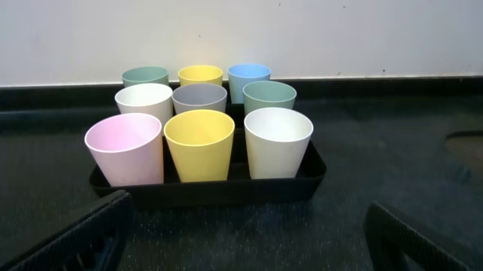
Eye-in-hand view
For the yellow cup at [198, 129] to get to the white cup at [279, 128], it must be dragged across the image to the right.
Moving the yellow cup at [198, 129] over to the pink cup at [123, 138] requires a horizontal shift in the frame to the left.
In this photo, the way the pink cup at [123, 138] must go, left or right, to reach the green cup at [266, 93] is right.
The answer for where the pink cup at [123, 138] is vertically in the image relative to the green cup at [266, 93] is down.
